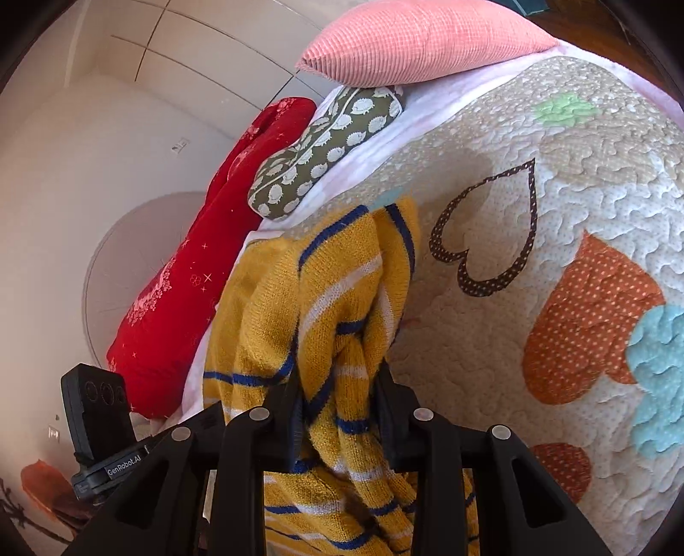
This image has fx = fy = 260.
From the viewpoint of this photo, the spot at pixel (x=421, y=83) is 39.2cm away.
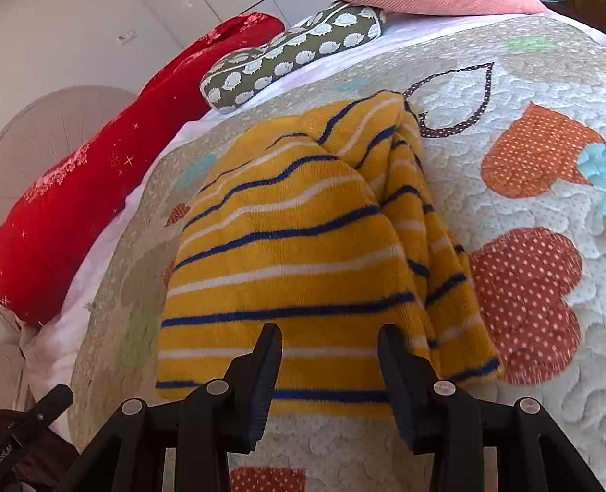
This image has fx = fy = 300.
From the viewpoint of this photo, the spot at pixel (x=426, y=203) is 14.3cm away.
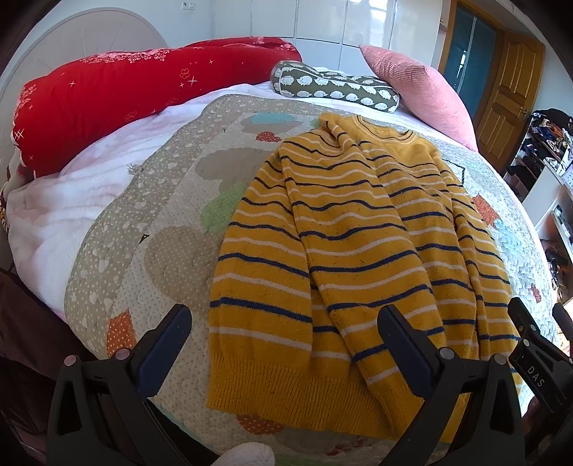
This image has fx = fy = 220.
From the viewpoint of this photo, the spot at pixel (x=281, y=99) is 48.9cm away.
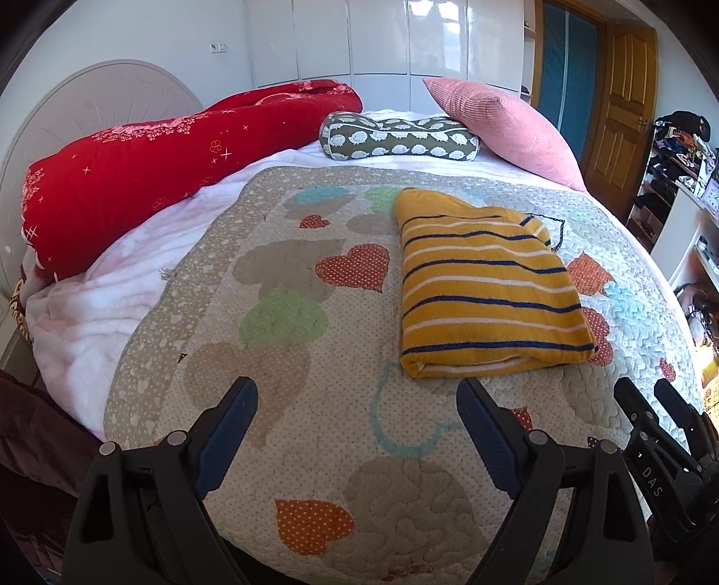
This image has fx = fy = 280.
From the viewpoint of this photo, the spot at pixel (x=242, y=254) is 36.6cm away.
